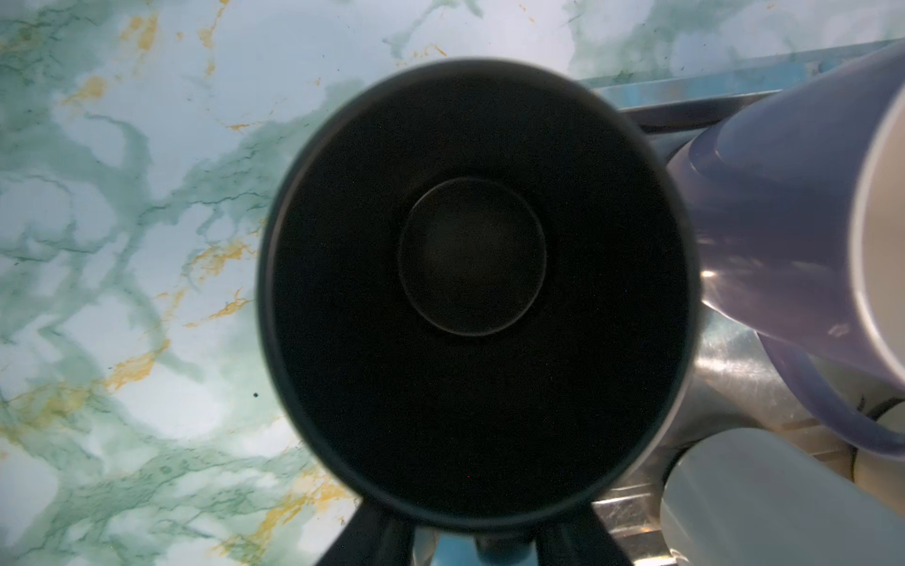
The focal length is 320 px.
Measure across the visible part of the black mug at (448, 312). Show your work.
Actual size ~ 7.9 cm
Endpoints: (258, 311), (698, 314)
Size in pixels = sqrt((698 - 258)**2 + (314 - 311)**2) = 440 px
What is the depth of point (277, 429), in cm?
15.9
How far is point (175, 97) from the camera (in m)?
0.138
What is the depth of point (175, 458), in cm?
15.8
